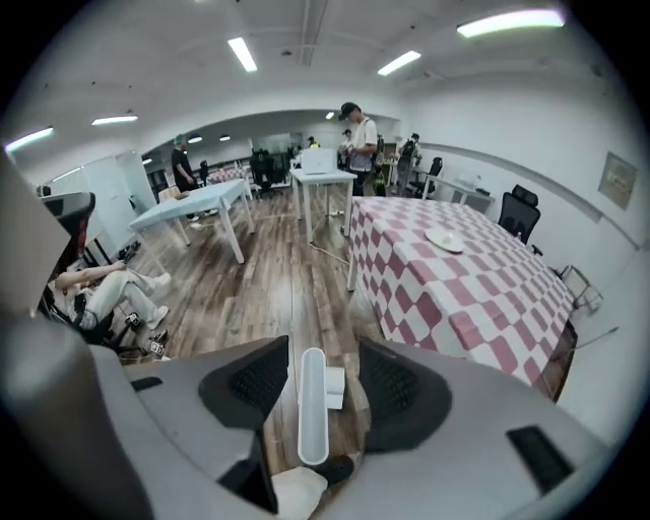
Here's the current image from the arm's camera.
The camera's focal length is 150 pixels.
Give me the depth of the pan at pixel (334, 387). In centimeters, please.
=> 67.1 centimeters
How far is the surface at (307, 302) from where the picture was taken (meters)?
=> 1.187 meters
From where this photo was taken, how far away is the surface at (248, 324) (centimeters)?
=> 102.0 centimeters
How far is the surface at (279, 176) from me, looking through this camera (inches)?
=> 155.4 inches
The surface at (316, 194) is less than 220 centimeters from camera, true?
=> no
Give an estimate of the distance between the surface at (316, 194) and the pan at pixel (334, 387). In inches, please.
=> 142.7 inches
